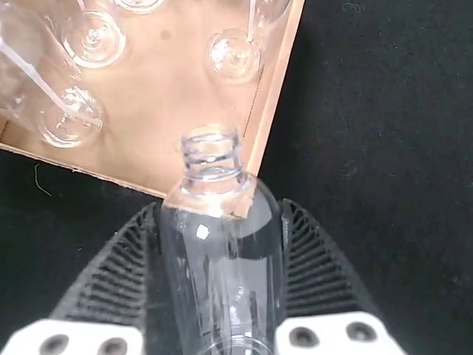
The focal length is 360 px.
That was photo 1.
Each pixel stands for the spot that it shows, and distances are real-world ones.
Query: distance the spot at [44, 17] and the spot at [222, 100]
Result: 4.8 inches.
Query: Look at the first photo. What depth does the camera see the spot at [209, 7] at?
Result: 9.4 inches.
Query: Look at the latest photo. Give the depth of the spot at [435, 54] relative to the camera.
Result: 10.0 inches.
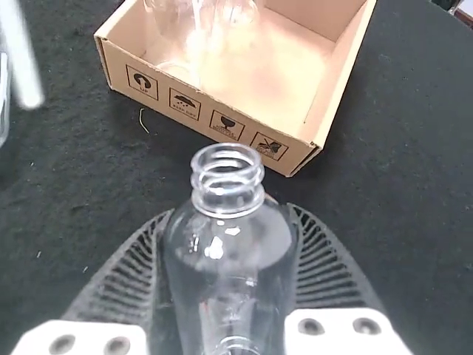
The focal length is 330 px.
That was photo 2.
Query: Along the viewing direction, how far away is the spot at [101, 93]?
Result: 9.9 inches.
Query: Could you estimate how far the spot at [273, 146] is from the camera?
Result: 8.6 inches.
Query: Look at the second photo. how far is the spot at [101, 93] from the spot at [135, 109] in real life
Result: 1.1 inches.
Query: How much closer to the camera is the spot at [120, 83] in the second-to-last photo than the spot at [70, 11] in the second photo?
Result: 1.9 inches.
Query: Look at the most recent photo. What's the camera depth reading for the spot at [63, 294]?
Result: 7.6 inches.
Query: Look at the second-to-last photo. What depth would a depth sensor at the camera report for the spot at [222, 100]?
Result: 9.1 inches.
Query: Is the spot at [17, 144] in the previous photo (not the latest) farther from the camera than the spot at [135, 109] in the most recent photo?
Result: No.
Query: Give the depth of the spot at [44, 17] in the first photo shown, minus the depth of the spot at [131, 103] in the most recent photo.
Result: -1.3 inches.
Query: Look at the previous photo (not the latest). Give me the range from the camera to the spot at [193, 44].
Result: 9.2 inches.
